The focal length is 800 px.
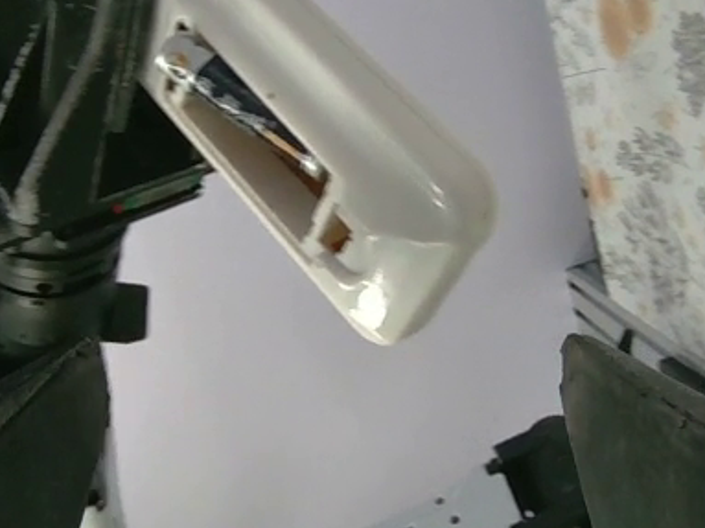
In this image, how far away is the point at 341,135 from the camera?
149mm

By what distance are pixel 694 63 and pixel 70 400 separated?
0.399m

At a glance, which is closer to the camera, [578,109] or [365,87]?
[365,87]

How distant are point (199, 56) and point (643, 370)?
0.346 feet

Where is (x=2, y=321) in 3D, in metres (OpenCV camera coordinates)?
(-0.126, 0.021, 0.285)

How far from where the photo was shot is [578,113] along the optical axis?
2.047ft

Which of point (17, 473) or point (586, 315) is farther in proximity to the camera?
point (586, 315)

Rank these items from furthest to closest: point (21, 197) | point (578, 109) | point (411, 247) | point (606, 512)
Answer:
point (578, 109) > point (21, 197) > point (411, 247) > point (606, 512)

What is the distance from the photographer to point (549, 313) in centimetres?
79.6

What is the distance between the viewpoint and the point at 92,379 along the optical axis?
13.8 cm

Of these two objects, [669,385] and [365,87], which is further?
[365,87]

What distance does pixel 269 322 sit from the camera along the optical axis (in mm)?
772

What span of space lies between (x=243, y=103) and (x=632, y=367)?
9.0 centimetres

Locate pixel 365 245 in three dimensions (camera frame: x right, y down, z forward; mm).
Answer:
(2, -4, 151)

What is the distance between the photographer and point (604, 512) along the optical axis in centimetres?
12.7

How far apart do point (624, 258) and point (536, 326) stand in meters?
0.191

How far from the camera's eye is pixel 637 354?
2.150 feet

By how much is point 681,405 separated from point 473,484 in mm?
401

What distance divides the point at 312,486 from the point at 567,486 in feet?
1.338

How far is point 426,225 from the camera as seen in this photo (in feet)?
0.469

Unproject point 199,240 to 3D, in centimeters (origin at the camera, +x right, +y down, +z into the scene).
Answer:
(-14.3, -2.3, 74.5)

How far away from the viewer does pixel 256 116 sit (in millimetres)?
160

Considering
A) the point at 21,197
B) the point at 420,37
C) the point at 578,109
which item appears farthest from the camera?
the point at 420,37
